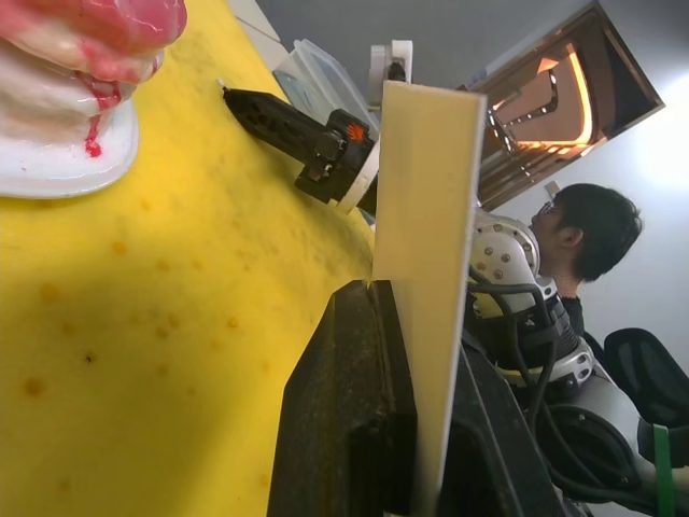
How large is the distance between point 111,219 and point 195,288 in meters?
0.040

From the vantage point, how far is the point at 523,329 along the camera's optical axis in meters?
0.289

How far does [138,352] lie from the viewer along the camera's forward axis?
13.4cm

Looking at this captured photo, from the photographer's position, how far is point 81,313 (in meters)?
0.126

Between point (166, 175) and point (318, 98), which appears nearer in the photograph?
point (166, 175)

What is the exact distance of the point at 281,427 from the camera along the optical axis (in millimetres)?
61

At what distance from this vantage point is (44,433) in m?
0.102

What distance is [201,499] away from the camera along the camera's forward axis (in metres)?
0.125

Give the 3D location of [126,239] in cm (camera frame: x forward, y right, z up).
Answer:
(15.6, -8.1, 0.7)

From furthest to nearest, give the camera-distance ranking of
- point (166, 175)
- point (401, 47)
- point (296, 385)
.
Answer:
point (401, 47) > point (166, 175) > point (296, 385)

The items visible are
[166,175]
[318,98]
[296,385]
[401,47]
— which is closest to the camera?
[296,385]

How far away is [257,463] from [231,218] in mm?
121

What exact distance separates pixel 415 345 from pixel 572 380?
0.906 feet

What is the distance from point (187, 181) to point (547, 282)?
0.242 meters

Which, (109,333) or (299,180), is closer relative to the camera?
(109,333)

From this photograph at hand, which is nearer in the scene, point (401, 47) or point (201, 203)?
point (201, 203)

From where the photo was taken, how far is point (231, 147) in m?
0.260

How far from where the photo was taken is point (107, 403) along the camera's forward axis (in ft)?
0.387

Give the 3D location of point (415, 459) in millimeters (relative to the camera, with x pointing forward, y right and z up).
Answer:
(60, 10, -28)

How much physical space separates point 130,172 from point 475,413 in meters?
0.169

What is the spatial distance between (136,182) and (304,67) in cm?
28.7

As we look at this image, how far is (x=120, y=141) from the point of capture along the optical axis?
0.518ft

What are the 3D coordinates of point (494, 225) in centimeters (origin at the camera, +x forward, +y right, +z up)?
(29.9, 10.5, 2.4)
